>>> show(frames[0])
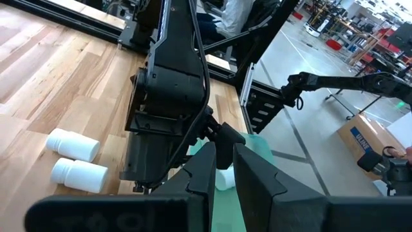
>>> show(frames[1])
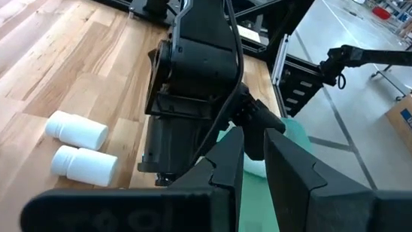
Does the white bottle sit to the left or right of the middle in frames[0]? left
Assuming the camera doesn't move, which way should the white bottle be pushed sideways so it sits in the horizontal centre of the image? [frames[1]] right
